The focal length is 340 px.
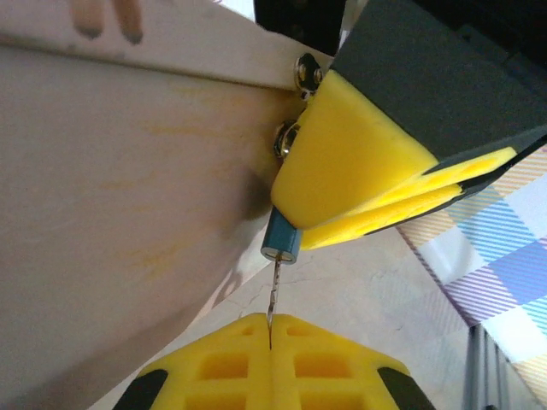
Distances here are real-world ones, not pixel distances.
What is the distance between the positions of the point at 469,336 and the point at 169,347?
55.1 centimetres

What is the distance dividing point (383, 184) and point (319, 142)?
0.062ft

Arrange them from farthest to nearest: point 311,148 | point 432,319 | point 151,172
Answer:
point 432,319, point 311,148, point 151,172

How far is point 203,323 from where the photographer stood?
227 millimetres

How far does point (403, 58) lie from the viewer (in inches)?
3.16

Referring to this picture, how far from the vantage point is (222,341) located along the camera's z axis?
75 millimetres

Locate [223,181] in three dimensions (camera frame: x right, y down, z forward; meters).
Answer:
(-0.012, -0.006, 0.089)

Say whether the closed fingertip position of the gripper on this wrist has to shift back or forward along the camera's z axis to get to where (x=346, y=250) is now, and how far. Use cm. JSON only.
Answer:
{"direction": "forward", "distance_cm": 33.8}

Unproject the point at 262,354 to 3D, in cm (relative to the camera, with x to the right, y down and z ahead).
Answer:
(-0.1, 3.1, 7.0)

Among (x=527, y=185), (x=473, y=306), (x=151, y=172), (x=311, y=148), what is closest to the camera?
(x=151, y=172)

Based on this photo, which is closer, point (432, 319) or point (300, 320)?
point (300, 320)

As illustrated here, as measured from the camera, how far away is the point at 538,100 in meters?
0.07

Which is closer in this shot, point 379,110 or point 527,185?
point 379,110

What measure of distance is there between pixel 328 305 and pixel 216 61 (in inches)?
12.05

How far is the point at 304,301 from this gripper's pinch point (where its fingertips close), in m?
0.23

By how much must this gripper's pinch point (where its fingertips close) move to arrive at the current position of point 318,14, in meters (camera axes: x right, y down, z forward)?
(0.020, -0.115, 0.046)

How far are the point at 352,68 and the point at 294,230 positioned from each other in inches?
1.73

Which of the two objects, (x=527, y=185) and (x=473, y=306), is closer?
(x=527, y=185)

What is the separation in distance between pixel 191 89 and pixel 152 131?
0.46 inches

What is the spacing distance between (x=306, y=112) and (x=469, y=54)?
1.60 inches

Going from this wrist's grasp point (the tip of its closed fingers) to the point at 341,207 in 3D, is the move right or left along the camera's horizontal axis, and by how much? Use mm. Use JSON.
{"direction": "right", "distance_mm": 17}

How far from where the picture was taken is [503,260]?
1.962ft

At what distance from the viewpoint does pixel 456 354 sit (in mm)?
478

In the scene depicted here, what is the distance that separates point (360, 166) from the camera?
0.08 metres

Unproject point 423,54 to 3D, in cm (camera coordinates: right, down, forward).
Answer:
(3.7, -3.6, 8.0)

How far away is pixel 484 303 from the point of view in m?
0.62

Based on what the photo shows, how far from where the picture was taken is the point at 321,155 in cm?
8.4
